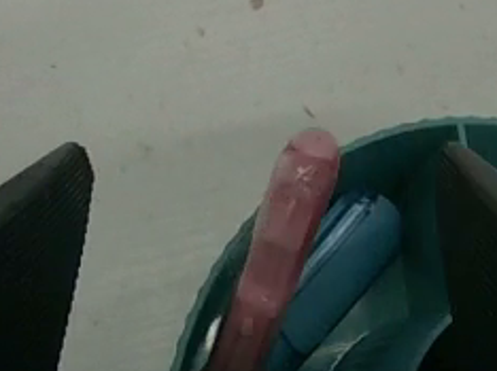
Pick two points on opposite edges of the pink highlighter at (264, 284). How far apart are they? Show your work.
Real span: about 1.2 cm
Edges: (240, 276), (292, 295)
Apparent span = sqrt((292 - 240)^2 + (295 - 276)^2) = 55 px
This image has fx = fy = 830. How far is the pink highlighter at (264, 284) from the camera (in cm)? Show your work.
Depth = focal length * real span / apparent span = 830 * 1.2 / 55 = 18.1 cm
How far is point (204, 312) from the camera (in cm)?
18.0
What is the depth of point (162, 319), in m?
0.27
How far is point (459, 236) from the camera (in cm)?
13.6
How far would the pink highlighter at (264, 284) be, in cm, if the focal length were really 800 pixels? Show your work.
Depth = focal length * real span / apparent span = 800 * 1.2 / 55 = 17.5 cm
